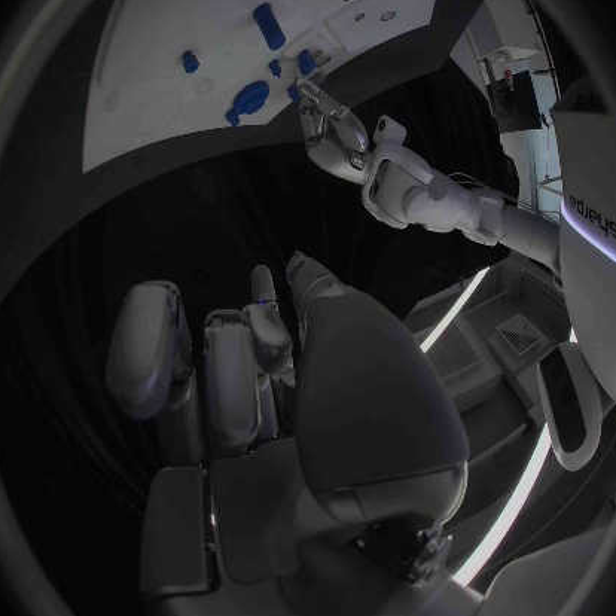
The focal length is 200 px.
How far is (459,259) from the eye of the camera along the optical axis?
3.819ft

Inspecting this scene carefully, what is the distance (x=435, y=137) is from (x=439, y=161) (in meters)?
0.127

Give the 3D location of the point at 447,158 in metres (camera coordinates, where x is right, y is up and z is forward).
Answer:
(0.855, 0.753, 0.936)

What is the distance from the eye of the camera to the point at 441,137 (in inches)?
34.54

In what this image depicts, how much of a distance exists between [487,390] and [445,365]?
0.615 m

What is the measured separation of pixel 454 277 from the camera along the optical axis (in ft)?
4.054

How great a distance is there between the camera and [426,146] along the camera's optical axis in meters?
0.887

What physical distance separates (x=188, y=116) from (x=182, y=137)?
0.154 feet

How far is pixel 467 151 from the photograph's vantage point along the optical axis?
2.958ft

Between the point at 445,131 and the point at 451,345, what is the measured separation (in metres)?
2.021

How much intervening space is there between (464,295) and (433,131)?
1.377 meters

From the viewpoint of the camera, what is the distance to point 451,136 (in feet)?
2.851

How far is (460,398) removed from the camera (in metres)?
1.825

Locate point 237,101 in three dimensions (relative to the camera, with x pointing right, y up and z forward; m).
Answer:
(-0.109, 0.254, 0.237)

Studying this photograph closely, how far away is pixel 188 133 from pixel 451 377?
2.633m

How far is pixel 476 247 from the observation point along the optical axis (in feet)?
3.662

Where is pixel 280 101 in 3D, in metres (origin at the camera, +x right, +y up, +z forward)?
(-0.058, 0.343, 0.333)

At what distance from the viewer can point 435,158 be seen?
0.938 metres
